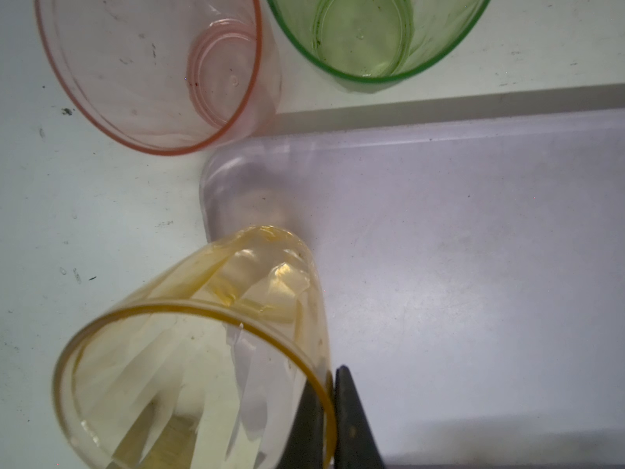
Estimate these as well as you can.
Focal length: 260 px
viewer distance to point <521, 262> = 16.7 cm
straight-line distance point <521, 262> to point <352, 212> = 11.6 cm
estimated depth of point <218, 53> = 15.3 cm
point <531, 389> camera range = 19.4 cm
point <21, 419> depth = 26.2 cm
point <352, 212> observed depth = 16.9 cm
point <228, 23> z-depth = 14.8 cm
